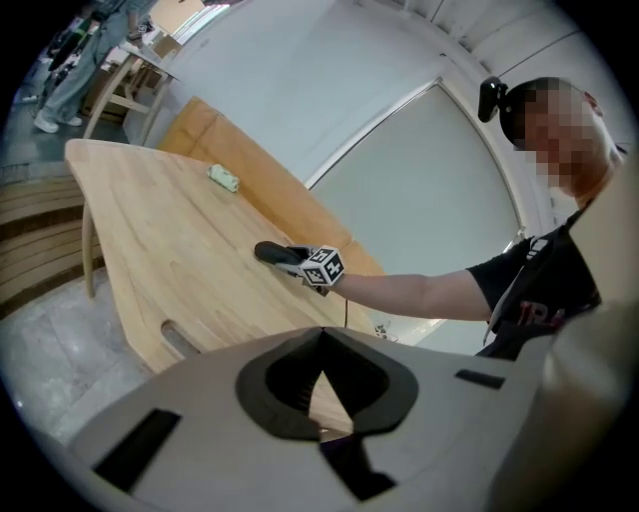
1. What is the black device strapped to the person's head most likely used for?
Recording video or tracking
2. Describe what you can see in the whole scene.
A light wooden table stands in a room with pale walls, with a small pale green patterned item lying on it. A person in a black shirt with a device on their head reaches over the table, holding a dark gripper-like tool with a black-and-white marker cube. In the background at the upper left, another person's legs are visible near a wooden stool or table and some clutter.
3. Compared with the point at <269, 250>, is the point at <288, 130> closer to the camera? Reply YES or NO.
NO
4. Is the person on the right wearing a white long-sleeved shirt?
No, the person is wearing a black short-sleeved shirt.
